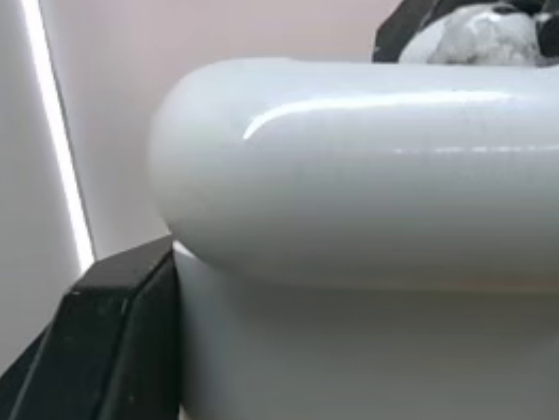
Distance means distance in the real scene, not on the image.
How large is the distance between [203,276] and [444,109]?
30 mm

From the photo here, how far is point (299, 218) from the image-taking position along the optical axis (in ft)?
0.249

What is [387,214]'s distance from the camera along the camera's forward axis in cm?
7.5

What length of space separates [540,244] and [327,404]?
0.029 metres

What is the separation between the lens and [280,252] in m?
0.078

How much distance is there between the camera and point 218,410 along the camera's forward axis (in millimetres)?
91

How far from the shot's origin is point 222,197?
0.076 m

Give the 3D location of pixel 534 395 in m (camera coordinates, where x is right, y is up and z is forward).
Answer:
(0.026, -0.019, 0.086)

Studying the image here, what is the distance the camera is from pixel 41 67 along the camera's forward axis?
1290 millimetres

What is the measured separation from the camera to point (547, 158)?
0.238 feet

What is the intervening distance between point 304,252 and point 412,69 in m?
0.020

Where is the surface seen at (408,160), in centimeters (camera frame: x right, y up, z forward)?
(1.1, 0.4, 7.4)

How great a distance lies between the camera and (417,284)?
0.262 feet

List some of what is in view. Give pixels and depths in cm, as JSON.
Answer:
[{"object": "open white case", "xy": [414, 303], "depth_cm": 8.5}]
